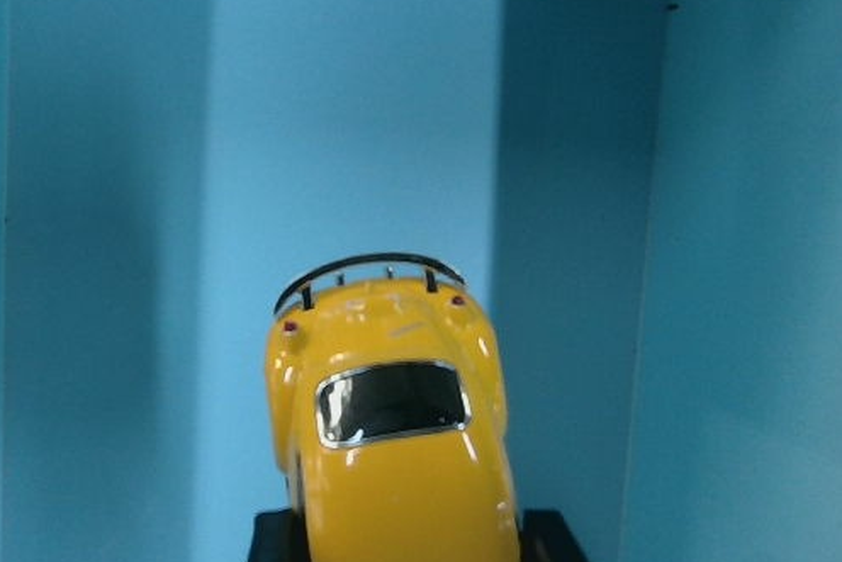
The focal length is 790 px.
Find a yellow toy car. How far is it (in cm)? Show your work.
Position in the image: (386, 387)
Endpoints: (288, 485), (506, 460)
Size in the image = sqrt((506 - 288)**2 + (485 - 460)**2) = 219 px
True size ~ 4.0 cm
Depth = focal length * true size / size in the image = 790 * 4.0 / 219 = 14.4 cm
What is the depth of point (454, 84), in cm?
26.9
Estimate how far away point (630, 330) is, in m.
0.29
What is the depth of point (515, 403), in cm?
28.5
